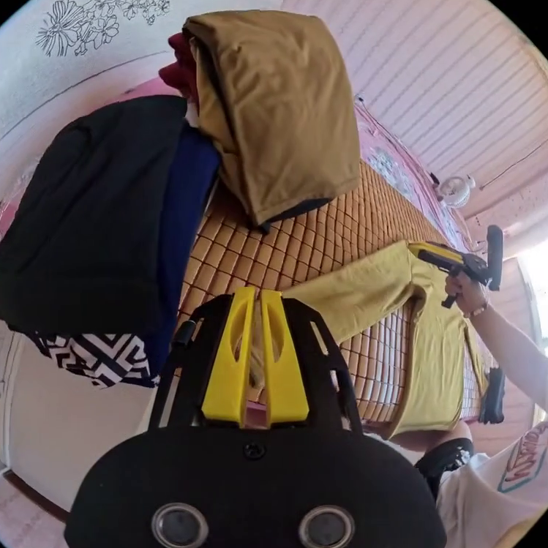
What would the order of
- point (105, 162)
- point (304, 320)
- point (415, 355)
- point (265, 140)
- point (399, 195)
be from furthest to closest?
1. point (399, 195)
2. point (415, 355)
3. point (265, 140)
4. point (105, 162)
5. point (304, 320)

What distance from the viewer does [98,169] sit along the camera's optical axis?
0.125 metres

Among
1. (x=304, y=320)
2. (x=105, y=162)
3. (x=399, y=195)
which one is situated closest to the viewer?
(x=304, y=320)

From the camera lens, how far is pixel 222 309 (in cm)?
9.8

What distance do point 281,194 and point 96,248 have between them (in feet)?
0.723

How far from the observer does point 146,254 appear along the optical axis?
0.158 m

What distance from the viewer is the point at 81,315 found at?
11.1 cm

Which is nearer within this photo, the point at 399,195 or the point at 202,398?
the point at 202,398

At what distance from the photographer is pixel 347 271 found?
39.3 centimetres

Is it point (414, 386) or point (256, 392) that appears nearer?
point (256, 392)

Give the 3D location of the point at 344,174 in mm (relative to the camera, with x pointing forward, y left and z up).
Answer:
(298, -112, 159)

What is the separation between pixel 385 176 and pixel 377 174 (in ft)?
0.261

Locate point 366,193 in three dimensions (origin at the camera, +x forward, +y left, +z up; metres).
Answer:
(0.569, -0.284, 0.247)

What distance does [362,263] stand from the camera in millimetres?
425

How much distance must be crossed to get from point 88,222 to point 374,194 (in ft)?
2.285

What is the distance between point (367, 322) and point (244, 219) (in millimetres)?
298

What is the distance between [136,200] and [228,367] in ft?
0.541

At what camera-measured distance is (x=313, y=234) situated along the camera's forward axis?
38.8 cm

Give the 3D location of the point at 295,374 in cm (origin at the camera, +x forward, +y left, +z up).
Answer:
(7.0, -0.8, -3.7)

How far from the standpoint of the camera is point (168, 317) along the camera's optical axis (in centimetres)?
18.4

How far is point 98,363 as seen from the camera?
0.119 m

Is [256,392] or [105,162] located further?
[256,392]

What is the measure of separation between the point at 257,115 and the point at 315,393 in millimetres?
267
